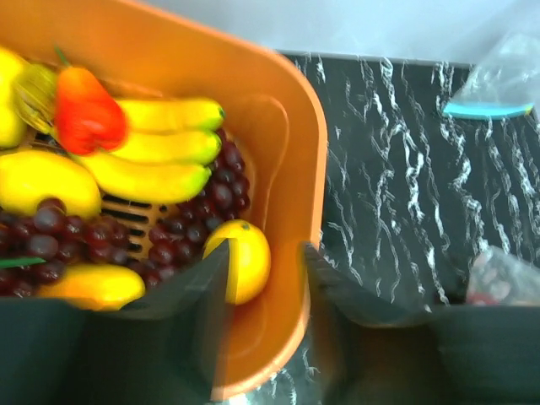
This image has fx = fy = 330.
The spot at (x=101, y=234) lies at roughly 0.28 m from the camera.
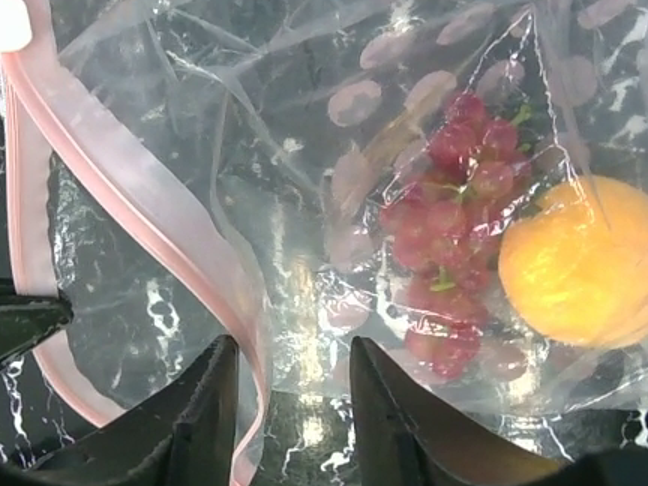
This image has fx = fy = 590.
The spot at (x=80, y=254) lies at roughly 0.43 m from the camera.
